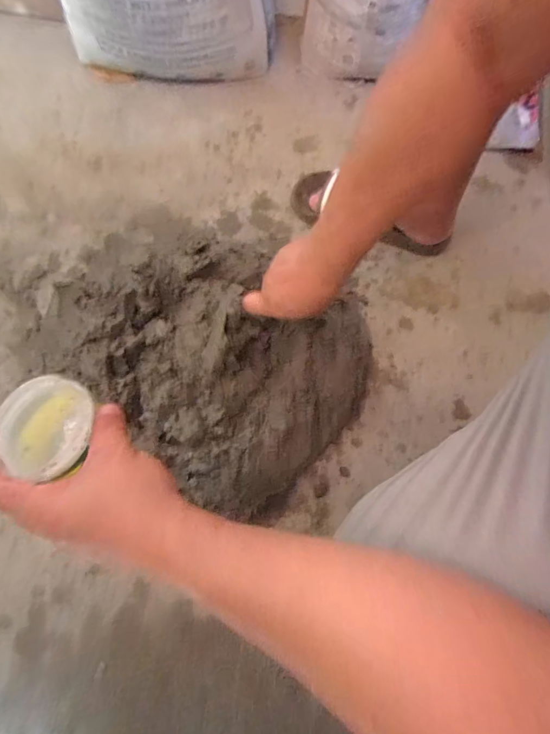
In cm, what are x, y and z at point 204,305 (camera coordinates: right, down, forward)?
(-10.1, -8.9, 60.4)

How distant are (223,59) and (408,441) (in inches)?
29.27

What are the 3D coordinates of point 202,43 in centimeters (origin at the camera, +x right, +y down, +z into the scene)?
(-12.3, -55.2, 71.8)

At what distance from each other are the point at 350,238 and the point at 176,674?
56.9 centimetres

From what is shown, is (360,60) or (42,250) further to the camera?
(360,60)

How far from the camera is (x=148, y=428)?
0.553 metres

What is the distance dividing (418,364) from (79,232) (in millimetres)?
596

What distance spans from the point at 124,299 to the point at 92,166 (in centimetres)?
30.6

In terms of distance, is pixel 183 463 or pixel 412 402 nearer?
pixel 183 463

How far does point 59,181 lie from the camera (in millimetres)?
725

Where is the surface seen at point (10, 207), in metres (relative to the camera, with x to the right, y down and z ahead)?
(-0.448, -0.270, 0.713)

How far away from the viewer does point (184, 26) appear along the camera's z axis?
2.252 feet

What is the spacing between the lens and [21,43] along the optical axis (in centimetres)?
84.1

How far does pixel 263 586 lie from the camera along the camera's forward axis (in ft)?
0.762

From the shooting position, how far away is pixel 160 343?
0.604 metres

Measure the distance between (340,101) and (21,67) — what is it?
2.057 feet

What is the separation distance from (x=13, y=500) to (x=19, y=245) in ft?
1.847

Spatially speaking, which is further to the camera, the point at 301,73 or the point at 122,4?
the point at 301,73

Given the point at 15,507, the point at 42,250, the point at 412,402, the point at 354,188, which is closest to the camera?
the point at 15,507

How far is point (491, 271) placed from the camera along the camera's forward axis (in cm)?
68.8

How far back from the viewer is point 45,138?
784 mm

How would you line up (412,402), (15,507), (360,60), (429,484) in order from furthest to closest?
1. (360,60)
2. (412,402)
3. (429,484)
4. (15,507)

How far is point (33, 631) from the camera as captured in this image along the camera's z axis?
536 millimetres
